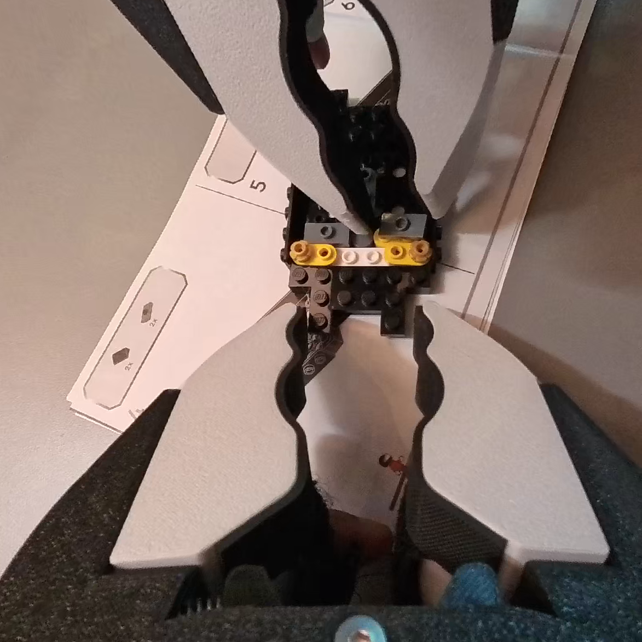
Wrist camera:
Does the spot at (505, 594) fall at a range of less than 3 cm from the camera? Yes or no?
No.
How far away from the viewer does the spot at (265, 399) sit? Round it.
9 cm.
The spot at (282, 238) — depth? Round it.
17 cm.
How far is the spot at (278, 527) from where the picture was taken? Round it.
7 cm.
Estimate the distance between the camera and the spot at (109, 117). Round it.
21 cm.
